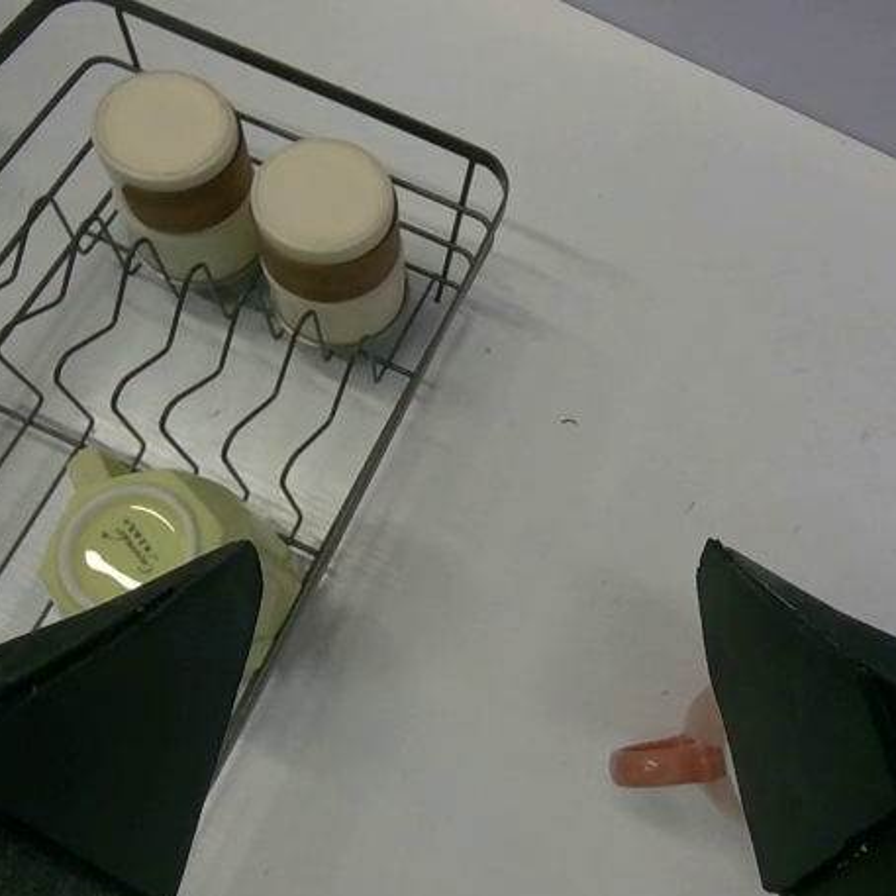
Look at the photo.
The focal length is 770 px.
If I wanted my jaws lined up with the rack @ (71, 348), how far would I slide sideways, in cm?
left: 22
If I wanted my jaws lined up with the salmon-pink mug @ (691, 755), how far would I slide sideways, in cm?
right: 8
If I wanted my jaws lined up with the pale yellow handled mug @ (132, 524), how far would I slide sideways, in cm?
left: 13
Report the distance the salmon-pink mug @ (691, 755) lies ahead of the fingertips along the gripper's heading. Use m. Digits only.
0.03
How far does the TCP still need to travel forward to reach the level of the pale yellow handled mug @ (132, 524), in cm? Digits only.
8
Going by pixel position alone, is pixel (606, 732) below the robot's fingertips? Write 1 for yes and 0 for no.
1
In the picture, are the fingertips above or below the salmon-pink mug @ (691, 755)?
above
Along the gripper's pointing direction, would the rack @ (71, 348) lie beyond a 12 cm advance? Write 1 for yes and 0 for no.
1
